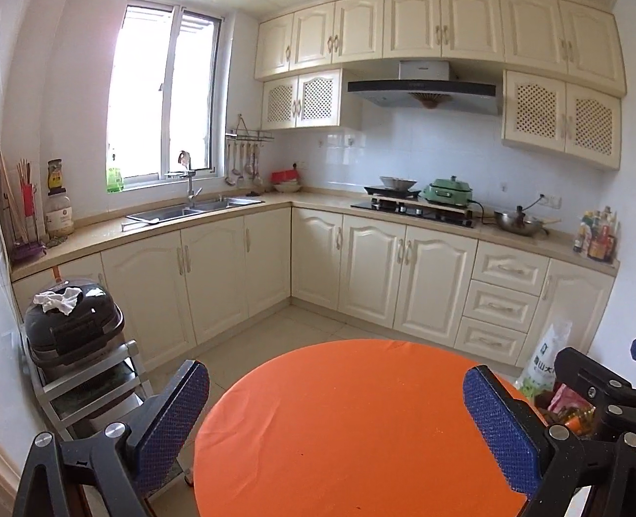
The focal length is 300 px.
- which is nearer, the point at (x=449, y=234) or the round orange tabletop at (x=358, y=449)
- the round orange tabletop at (x=358, y=449)
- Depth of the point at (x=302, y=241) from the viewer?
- approx. 2.23 metres
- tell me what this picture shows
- it shows a kitchen with cream cabinets along the walls, a sink and a stove on the counter, and a round orange surface in front between two black gripper arms with blue pads.
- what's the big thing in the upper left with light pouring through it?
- it's a window with sliding glass panes.
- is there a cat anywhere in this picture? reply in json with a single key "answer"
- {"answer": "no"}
